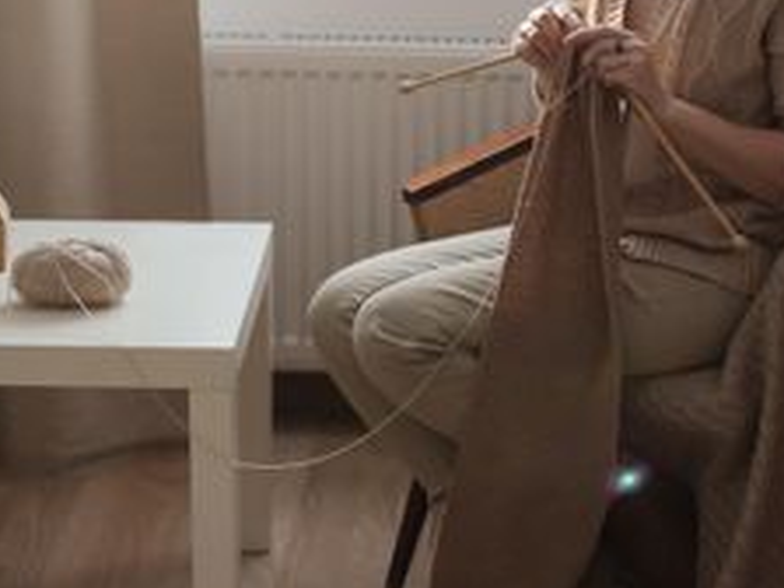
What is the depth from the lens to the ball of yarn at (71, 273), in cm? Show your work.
Edge pixels: (10, 271), (131, 275)
Physical size across the view ≈ 12.7 cm
Size in the image = √((131 − 10)² + (275 − 271)²) = 121 px
Focal length ≈ 2510 px
Distance from the camera = focal length × physical size / size in the image = 2510 × 12.7 / 121 = 263.4 cm
